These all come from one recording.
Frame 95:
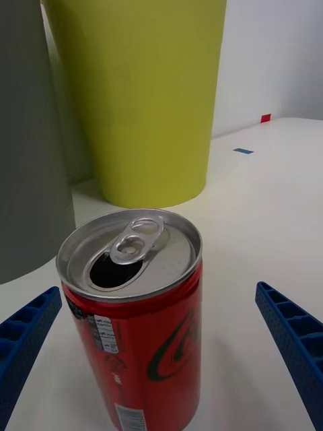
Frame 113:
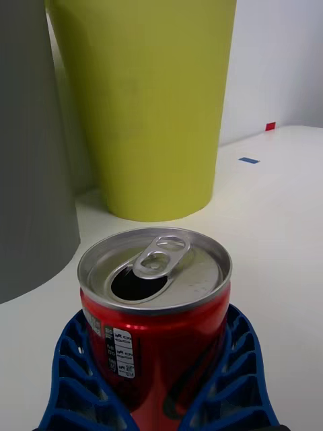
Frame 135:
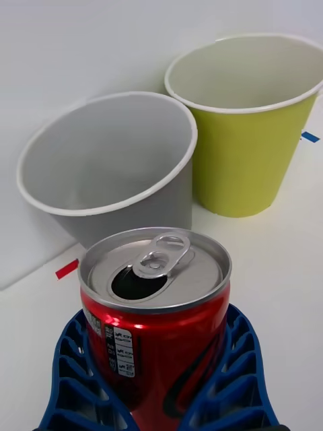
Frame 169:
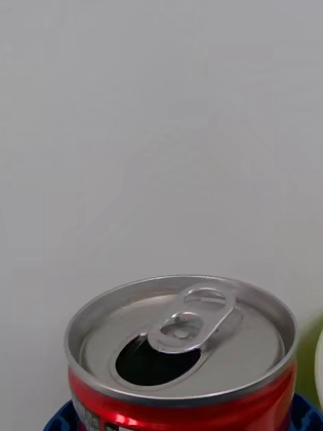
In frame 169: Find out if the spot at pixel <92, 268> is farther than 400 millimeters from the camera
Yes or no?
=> No.
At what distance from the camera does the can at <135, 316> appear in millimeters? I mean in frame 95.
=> 79 millimeters.
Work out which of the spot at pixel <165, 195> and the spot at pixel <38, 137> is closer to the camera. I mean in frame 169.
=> The spot at pixel <38, 137> is closer.
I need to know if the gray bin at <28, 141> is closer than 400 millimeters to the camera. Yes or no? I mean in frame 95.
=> Yes.
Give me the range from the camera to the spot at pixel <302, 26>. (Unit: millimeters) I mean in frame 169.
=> Roughly 203 millimeters from the viewpoint.
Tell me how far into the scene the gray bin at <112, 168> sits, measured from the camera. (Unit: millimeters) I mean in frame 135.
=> Somewhere near 412 millimeters.
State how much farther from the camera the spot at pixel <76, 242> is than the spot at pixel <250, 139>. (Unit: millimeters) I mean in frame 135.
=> The spot at pixel <76, 242> is farther by 189 millimeters.
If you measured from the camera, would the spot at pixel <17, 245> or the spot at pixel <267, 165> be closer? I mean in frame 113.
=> The closer one is the spot at pixel <17, 245>.
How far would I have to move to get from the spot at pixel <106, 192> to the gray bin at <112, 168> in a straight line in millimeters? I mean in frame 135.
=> Estimated: 41 millimeters.
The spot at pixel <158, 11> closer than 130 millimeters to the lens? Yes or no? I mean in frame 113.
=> No.
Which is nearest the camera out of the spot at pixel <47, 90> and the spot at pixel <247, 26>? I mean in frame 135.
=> It's the spot at pixel <47, 90>.
